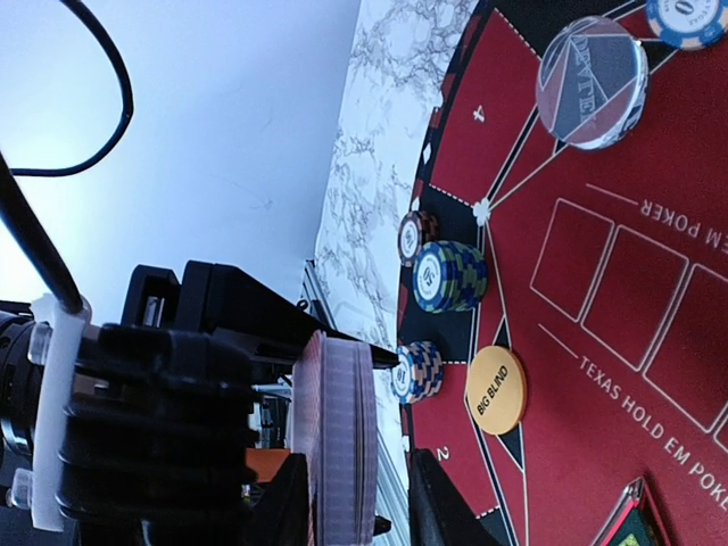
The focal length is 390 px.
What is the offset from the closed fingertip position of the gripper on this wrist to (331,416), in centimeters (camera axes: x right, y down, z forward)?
(-0.7, -1.3, 0.6)

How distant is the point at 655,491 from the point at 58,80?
790mm

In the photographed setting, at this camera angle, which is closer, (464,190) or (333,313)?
(464,190)

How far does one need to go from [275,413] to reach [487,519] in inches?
36.07

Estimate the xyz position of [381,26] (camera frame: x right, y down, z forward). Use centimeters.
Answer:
(3.2, -28.5, 40.0)

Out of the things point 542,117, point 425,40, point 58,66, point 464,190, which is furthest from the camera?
point 58,66

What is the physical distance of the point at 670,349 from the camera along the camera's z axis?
10.4 cm

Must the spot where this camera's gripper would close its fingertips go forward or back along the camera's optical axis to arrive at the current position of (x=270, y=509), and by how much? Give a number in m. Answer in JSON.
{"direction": "back", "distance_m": 0.027}

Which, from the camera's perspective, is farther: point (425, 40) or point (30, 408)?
point (425, 40)

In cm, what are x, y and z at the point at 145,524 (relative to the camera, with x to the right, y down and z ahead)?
(-2.3, 2.8, 3.3)

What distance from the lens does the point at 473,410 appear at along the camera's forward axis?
0.682ft

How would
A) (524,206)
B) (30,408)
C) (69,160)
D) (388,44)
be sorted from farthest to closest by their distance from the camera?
1. (69,160)
2. (388,44)
3. (524,206)
4. (30,408)

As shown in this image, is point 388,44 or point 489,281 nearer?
point 489,281

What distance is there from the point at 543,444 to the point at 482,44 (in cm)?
23.5

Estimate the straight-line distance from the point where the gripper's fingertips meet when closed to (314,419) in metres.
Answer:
0.02

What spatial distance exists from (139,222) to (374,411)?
0.66 m

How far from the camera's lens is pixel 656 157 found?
0.364 feet

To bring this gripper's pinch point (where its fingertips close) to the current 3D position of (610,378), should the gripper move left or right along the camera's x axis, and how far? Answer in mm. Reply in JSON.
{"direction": "right", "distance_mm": 99}

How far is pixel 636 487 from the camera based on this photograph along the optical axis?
103 millimetres

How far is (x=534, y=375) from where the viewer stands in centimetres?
17.1

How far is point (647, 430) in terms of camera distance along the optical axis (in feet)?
0.35

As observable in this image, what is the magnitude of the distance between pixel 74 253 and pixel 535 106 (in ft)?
2.52

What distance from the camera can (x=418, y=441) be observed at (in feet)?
0.90

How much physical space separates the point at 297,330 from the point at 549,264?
118 mm

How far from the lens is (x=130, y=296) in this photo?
11.3 centimetres

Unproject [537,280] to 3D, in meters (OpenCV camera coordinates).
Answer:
(0.088, 0.005, 0.175)

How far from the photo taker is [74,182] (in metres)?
0.55
